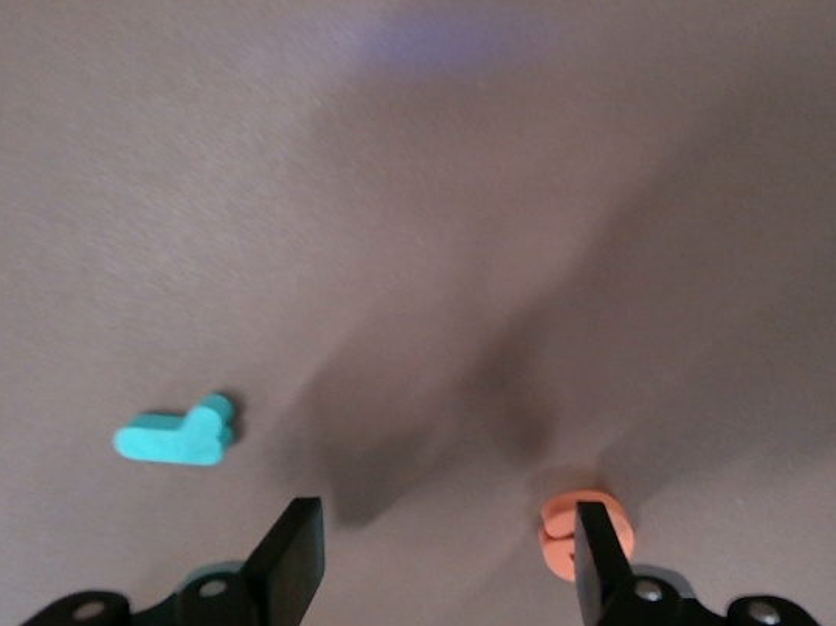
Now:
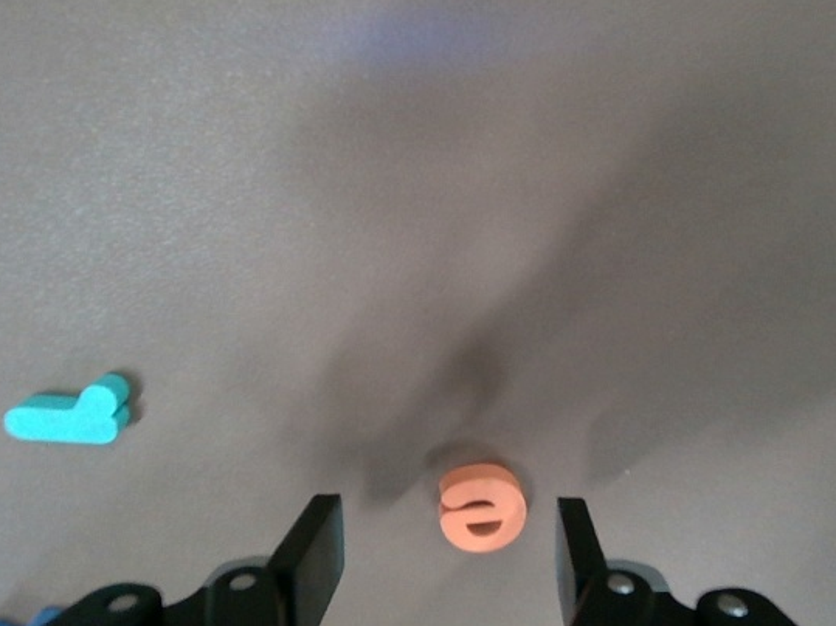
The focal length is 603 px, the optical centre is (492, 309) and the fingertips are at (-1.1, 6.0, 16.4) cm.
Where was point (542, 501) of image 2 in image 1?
[648, 530]
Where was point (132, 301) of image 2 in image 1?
[226, 319]
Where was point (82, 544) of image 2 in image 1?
[186, 562]
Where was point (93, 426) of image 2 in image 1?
[198, 447]
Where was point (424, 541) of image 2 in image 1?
[529, 571]
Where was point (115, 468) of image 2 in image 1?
[219, 489]
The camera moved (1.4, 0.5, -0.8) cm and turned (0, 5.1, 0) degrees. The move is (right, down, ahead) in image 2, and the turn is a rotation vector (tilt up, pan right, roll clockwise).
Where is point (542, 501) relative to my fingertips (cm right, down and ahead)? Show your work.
In image 1: (648, 530)
Lens distortion: small
Corrected for the turn = (648, 530) rotated by (0, -5.1, 0) degrees = (592, 526)
Parallax in x = 592 - 542 = 50 px
Pixels from centre = 592 - 492 = 100 px
Depth = (focal length · move right - pixels from centre · move ahead) / parallax = (603 · 1.4 - 100 · (-0.8)) / 50 = (844.2 - (-80)) / 50 = 924.2 / 50 = 18.5 cm
Right of the camera = (x - centre x) · depth / focal length = (542 - 492) · 18.5 / 603 = 1.5 cm
Down from the camera = (y - centre y) · depth / focal length = (501 - 309) · 18.5 / 603 = 5.9 cm
Offset = (right, down, depth) - fingertips = (1.5, 5.9, 18.5) - (-1.1, 6.0, 16.4) = (2.6, -0.1, 2.1) cm
If I closed now, would that point be between the fingertips? no
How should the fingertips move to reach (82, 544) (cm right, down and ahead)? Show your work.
In image 1: (186, 562)
Lens distortion: small
Corrected for the turn = (186, 562) rotated by (0, -5.1, 0) degrees = (115, 575)
Parallax in x = 115 - 82 = 33 px
Pixels from centre = 115 - 492 = -377 px
Depth = (focal length · move right - pixels from centre · move ahead) / parallax = (603 · 1.4 - (-377) · (-0.8)) / 33 = (844.2 - 301.6) / 33 = 542.6 / 33 = 16.4 cm
Right of the camera ≈ -11.3 cm
Down from the camera ≈ 6.5 cm
Offset = (right, down, depth) - fingertips = (-11.3, 6.5, 16.4) - (-1.1, 6.0, 16.4) = (-10.2, 0.5, 0.0) cm
If I closed now, would that point be between the fingertips? no
